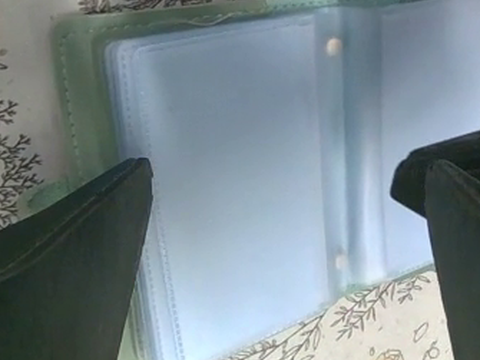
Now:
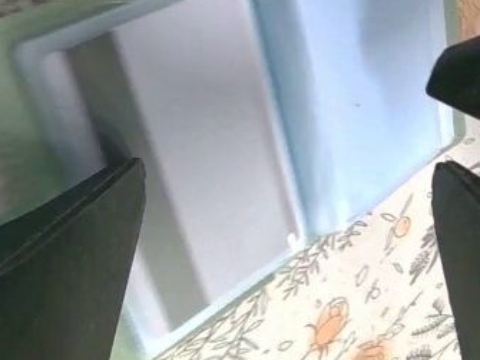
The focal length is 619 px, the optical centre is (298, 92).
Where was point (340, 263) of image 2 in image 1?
[398, 314]
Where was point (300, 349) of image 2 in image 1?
out of view
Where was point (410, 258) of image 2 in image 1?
hidden
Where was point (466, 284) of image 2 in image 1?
on the gripper
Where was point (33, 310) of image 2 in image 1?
on the gripper
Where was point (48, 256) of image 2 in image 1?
on the gripper
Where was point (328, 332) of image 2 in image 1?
out of view
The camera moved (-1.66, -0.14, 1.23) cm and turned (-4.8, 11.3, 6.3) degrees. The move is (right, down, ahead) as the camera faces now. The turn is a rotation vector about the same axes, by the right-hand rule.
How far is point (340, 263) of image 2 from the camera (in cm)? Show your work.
Same point in image 1: (398, 314)
Lens distortion: small
Corrected for the turn = (398, 314) rotated by (4.8, -11.3, -6.3) degrees = (294, 249)
Parallax in x = 294 - 340 = -46 px
Pixels from centre = 294 - 298 = -4 px
Depth = (focal length * move right - pixels from centre * move ahead) / parallax = (619 * (-1.66) - (-4) * 1.23) / (-46) = (-1027.54 - (-4.92)) / (-46) = -1022.62 / (-46) = 22.2 cm
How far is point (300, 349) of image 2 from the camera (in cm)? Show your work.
Same point in image 1: out of view, so can't triangulate
Estimated depth ~ 22.3 cm
